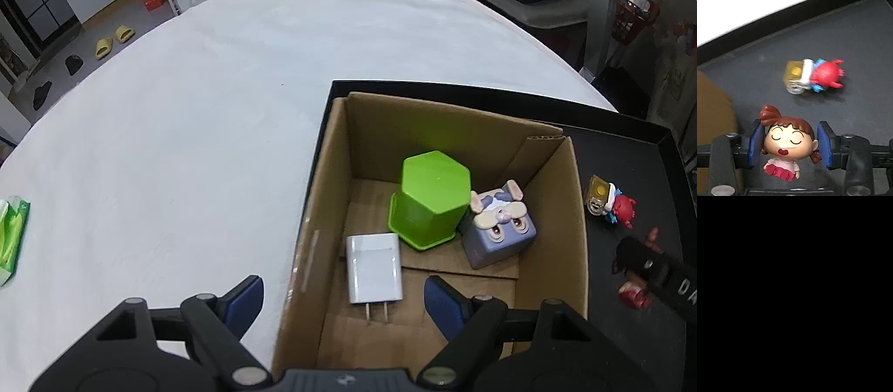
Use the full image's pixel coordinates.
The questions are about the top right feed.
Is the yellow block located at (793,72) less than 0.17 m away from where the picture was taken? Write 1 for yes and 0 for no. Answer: 0
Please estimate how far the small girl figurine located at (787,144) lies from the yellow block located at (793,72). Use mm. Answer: 125 mm
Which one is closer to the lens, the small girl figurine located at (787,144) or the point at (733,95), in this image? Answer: the small girl figurine located at (787,144)
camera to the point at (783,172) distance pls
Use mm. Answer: 123 mm
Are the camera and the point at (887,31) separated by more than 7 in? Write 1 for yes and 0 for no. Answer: 1
